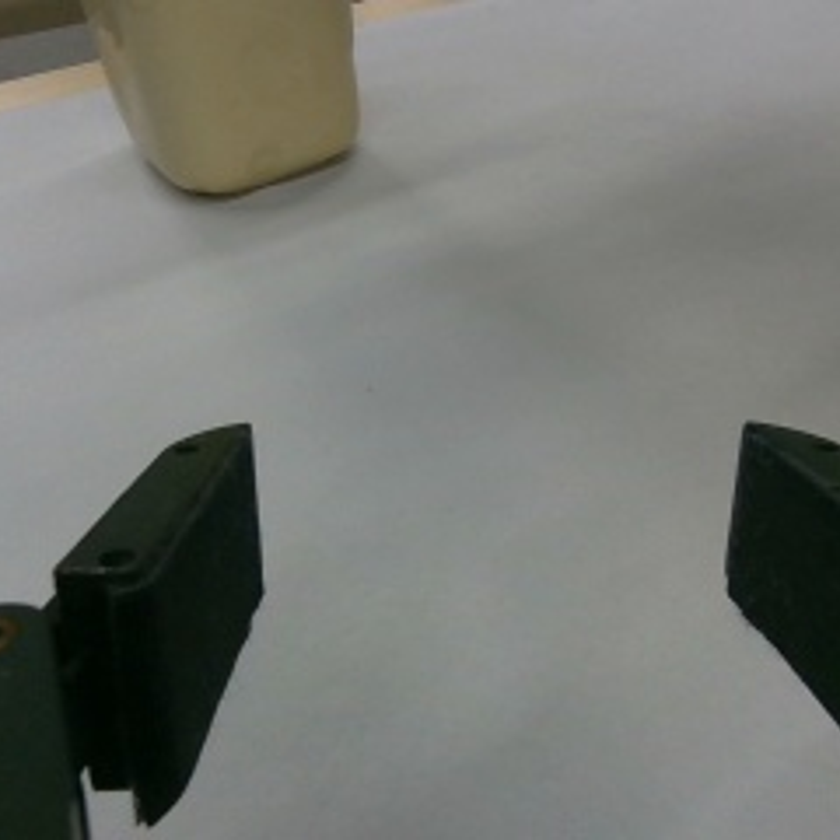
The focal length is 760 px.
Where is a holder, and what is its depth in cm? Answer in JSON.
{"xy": [225, 89], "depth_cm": 26.3}
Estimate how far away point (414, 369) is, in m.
0.229
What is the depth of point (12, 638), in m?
0.064
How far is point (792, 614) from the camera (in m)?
0.089
